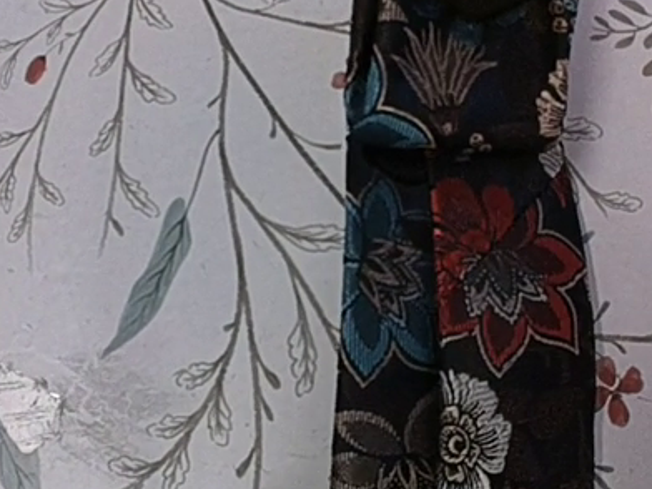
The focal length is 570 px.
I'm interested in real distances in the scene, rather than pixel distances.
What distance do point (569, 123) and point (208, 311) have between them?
90 millimetres

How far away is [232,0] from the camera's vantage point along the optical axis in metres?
0.130

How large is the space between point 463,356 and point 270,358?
0.036 metres

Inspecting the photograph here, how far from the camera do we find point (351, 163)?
0.364 feet

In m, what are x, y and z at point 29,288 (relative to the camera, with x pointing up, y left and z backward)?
(-0.009, 0.063, -0.109)

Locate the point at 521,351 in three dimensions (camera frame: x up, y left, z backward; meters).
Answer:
(-0.019, -0.035, -0.095)

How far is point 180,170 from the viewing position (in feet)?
0.384

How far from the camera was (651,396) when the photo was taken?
0.104 m

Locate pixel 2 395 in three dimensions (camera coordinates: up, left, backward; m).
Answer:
(-0.031, 0.068, -0.103)

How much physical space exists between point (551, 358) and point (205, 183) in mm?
76

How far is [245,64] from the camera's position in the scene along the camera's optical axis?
125 mm

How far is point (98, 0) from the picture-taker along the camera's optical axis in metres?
0.131

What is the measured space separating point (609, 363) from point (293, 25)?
0.104 metres

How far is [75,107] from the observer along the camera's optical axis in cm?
12.2

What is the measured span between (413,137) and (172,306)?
5.6 centimetres

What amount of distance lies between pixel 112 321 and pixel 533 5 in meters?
0.102

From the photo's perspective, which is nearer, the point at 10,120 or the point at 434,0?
the point at 434,0

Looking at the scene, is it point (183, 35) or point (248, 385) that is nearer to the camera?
point (248, 385)

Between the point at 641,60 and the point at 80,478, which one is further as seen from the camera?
the point at 641,60

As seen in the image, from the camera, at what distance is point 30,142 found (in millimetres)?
119

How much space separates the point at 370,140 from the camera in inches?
3.93
